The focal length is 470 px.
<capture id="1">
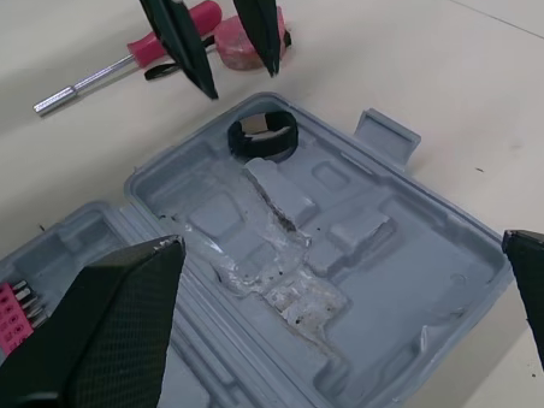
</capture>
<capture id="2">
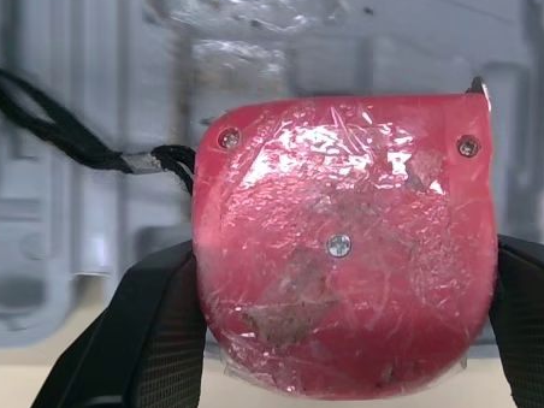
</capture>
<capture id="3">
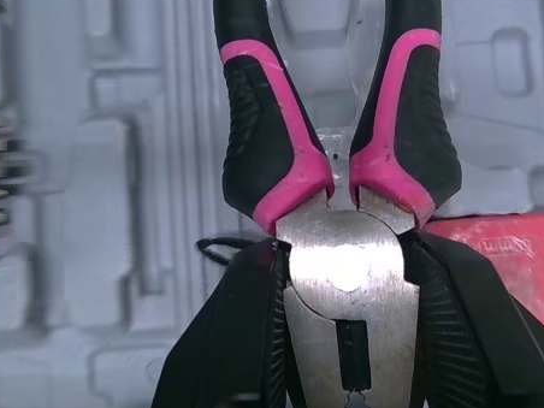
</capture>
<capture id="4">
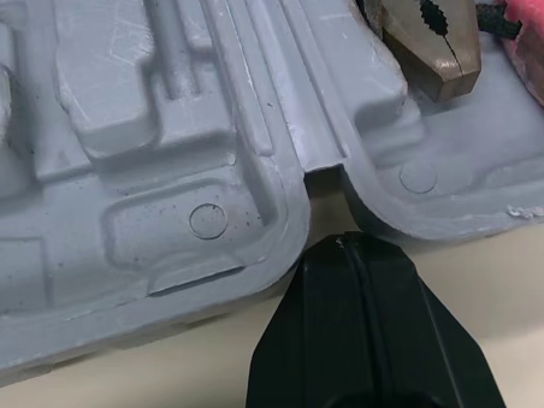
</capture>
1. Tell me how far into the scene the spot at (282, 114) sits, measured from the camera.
~0.091 meters
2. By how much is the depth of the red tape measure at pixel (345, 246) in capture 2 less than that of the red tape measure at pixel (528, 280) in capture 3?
0.053 meters
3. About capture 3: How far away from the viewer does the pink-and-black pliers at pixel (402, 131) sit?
~0.083 meters
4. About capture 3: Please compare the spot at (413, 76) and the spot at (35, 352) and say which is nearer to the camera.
the spot at (413, 76)
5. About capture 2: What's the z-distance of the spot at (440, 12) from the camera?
~0.126 meters
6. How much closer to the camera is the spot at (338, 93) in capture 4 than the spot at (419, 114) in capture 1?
0.221 meters
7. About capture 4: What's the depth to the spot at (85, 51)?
~0.100 meters
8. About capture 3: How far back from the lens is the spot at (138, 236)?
~0.142 meters
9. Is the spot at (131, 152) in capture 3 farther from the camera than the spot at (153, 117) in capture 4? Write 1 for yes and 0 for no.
1
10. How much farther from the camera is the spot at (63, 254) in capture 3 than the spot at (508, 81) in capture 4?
0.032 meters
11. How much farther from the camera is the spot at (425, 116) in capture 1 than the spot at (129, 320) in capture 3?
0.167 meters
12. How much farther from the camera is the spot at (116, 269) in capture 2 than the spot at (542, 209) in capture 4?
0.043 meters
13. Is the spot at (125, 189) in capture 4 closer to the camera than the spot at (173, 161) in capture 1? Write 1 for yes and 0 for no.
1
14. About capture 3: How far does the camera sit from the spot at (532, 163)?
~0.148 meters
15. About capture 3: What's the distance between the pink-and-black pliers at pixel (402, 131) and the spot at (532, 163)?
~0.090 meters
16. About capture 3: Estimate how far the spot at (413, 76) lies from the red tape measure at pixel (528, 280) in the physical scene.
~0.085 meters
